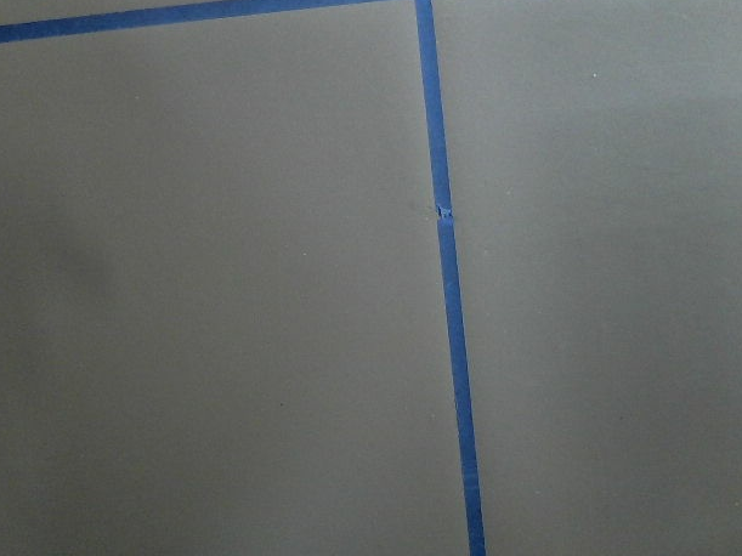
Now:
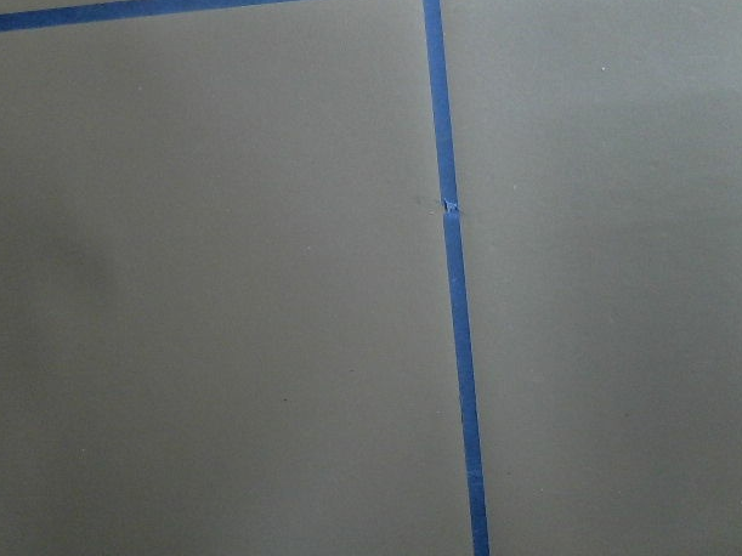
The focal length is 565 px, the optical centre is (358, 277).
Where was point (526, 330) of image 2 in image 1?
[520, 335]
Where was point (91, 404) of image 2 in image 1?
[90, 410]
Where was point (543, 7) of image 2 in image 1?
[534, 16]
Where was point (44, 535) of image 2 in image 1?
[43, 540]
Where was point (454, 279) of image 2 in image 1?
[449, 284]
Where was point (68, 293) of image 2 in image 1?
[67, 299]
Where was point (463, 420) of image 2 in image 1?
[458, 424]
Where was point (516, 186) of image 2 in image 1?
[509, 192]
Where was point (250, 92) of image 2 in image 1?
[246, 101]
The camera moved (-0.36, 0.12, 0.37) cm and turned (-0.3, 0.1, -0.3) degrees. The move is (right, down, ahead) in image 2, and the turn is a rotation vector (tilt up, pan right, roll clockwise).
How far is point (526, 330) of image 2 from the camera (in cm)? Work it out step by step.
Match in image 1: (520, 335)
Lens distortion: small
With the camera's turn undone = (520, 335) rotated by (0.3, -0.1, 0.3) degrees = (519, 333)
Shift in x = 519 - 526 = -7 px, too small to triangulate
Estimated depth ≈ 34.1 cm
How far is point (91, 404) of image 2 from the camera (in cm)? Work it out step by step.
Match in image 1: (90, 410)
Lens distortion: small
With the camera's turn undone = (90, 410) rotated by (0.3, -0.1, 0.3) degrees = (88, 406)
Shift in x = 88 - 91 = -3 px, too small to triangulate
Estimated depth ≈ 33.9 cm
